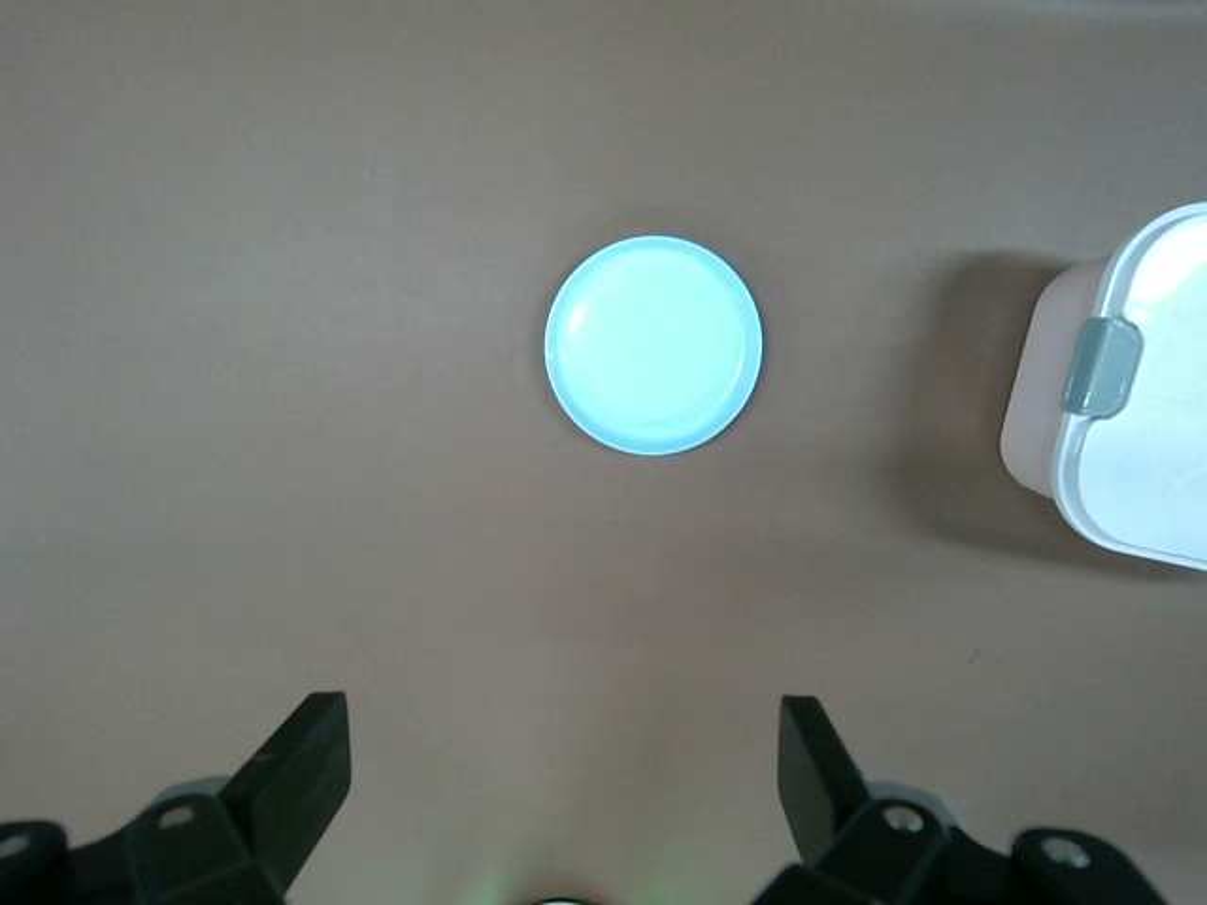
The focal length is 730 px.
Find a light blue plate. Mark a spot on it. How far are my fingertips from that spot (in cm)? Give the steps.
Where the fingertips would meet: pixel (563, 736), depth ≈ 16.4 cm
Light blue plate: pixel (651, 334), depth ≈ 63.5 cm
Forward = object depth - fingertip depth = 63.5 - 16.4 = 47.1 cm
Right of the fingertips ≈ 4.7 cm
Down from the fingertips ≈ -17.1 cm
Distance = sqrt(forward^2 + right^2 + down^2) = sqrt(47.1^2 + 4.7^2 + (-17.1)^2) = 50.3 cm
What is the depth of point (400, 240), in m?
0.64
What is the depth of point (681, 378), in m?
0.64
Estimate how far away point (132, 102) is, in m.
0.63
